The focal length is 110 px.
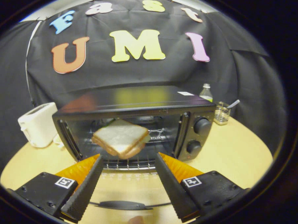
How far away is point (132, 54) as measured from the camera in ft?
1.86

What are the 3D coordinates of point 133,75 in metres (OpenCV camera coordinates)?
(-0.087, -0.254, 0.606)

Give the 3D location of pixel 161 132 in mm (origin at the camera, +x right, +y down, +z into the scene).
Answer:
(42, 72, 328)

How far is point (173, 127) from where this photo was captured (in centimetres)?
23.0

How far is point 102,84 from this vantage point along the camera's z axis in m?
0.58

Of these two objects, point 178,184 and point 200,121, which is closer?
point 178,184

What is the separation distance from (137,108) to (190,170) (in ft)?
0.40

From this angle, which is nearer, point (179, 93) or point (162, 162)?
point (162, 162)

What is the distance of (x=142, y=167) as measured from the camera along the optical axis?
22.0cm

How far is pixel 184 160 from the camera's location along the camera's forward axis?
0.779 feet

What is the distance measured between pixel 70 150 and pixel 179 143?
0.25 meters

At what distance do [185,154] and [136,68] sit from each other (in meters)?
0.58

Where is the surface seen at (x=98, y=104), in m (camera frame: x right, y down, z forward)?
(-0.091, -0.016, 0.179)

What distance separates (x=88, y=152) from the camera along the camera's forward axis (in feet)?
0.80

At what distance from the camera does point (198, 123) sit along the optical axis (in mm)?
179

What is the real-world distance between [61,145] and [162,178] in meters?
0.37

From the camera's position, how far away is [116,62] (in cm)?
56.6

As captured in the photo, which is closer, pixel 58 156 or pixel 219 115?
pixel 58 156

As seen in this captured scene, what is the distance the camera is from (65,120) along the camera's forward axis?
149mm

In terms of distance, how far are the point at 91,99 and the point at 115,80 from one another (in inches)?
16.68

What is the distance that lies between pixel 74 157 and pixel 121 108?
0.666 ft

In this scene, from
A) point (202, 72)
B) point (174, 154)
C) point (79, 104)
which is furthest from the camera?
point (202, 72)

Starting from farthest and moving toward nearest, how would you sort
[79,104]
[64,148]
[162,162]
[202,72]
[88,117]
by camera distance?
[202,72] → [64,148] → [79,104] → [88,117] → [162,162]
